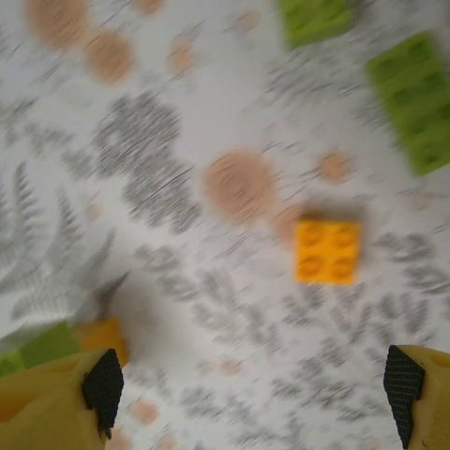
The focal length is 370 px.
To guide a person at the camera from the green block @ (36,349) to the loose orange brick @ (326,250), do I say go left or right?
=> right
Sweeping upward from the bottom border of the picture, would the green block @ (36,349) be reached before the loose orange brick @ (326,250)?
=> yes
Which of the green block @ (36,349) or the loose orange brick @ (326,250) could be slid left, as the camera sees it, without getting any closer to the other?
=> the green block
